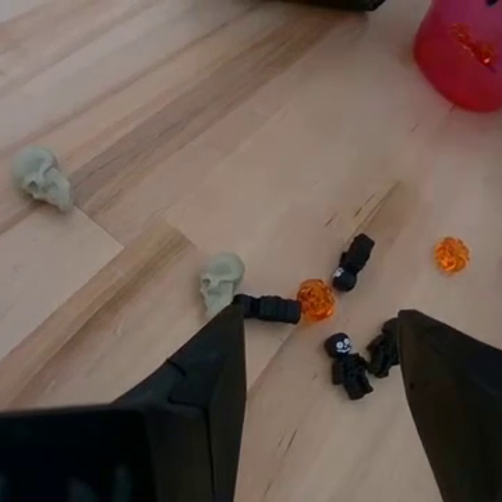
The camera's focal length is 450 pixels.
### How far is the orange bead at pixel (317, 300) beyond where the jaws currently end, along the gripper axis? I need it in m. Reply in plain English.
About 0.124 meters.

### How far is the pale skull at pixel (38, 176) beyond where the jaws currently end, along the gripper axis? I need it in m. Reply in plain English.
About 0.109 meters.

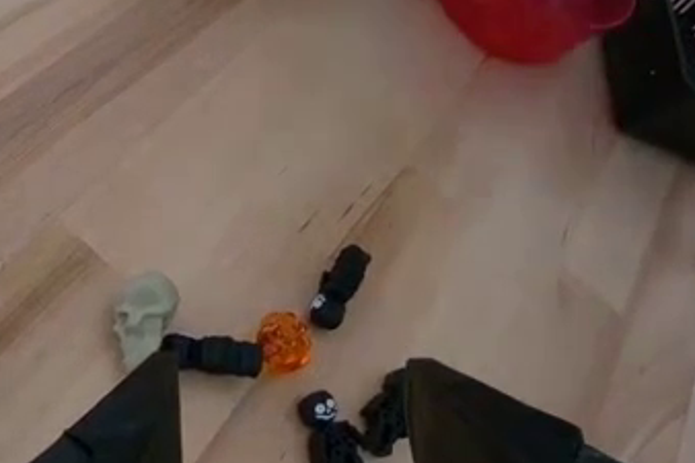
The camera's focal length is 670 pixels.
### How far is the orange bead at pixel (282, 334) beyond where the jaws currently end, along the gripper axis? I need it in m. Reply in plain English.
About 0.126 meters.

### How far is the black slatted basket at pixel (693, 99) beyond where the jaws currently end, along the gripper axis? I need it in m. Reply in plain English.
About 0.271 meters.

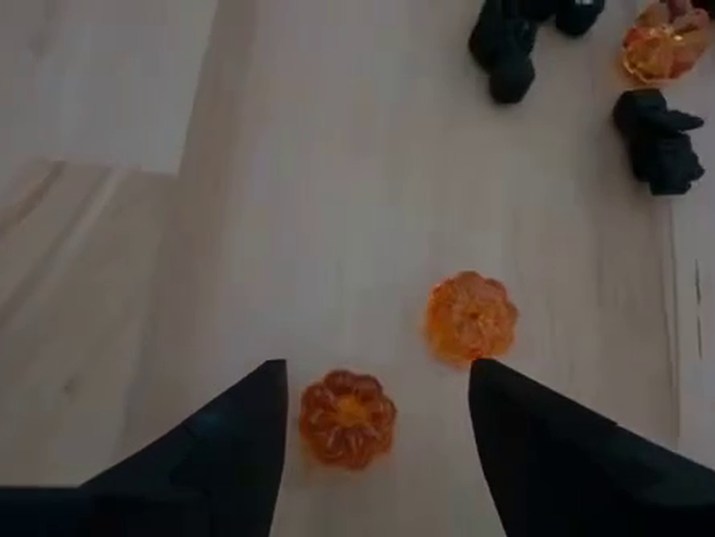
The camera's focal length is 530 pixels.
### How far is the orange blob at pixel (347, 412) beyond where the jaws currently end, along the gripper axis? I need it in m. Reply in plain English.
About 0.011 meters.

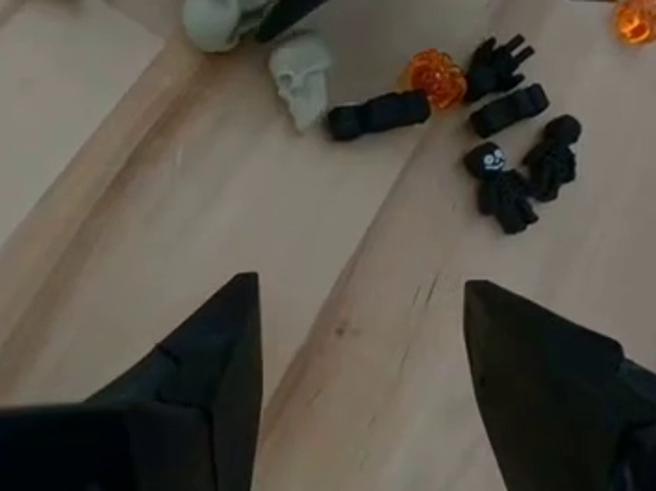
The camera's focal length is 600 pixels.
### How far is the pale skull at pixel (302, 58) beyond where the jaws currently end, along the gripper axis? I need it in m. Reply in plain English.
About 0.109 meters.

